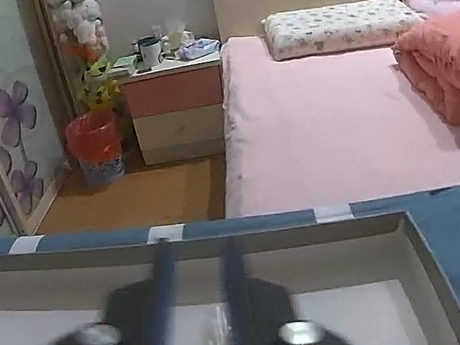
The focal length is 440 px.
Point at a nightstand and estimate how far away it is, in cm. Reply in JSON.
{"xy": [172, 100], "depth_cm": 197.1}
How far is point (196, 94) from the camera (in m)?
1.945
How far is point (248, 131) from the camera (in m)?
1.215
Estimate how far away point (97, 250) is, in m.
0.286
